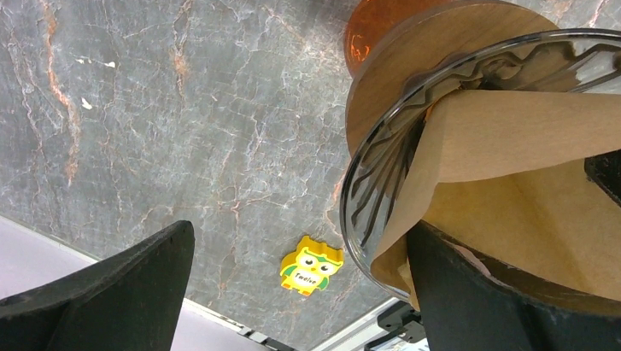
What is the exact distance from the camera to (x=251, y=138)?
33.2cm

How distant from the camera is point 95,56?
292mm

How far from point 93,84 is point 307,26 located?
0.610ft

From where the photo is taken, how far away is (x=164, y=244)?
4.52 inches

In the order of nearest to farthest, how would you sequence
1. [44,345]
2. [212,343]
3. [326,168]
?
[44,345], [326,168], [212,343]

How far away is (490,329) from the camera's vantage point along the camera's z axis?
0.268 feet

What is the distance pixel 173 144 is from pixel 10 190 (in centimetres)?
19.3

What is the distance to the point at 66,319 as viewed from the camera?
0.067 m

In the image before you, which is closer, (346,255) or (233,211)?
(233,211)

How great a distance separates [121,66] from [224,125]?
94 millimetres

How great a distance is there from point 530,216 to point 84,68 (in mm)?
328

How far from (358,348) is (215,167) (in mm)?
334

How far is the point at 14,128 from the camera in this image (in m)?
0.330

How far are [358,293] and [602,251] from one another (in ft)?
1.137

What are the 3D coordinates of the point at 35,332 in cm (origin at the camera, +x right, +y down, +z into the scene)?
(-4.5, 2.6, 5.9)

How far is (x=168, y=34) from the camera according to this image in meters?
0.281

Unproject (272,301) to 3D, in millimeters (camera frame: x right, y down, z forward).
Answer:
(-48, 159, 462)

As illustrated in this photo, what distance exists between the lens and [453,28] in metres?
0.146

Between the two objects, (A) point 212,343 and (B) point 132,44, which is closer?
(B) point 132,44

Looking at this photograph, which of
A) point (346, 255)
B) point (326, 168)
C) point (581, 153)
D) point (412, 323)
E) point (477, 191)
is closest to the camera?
point (581, 153)

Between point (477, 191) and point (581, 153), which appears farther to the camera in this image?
point (477, 191)

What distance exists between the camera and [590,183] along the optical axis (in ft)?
0.421

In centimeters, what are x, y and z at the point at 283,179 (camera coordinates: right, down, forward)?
(-2.7, 0.4, 35.6)
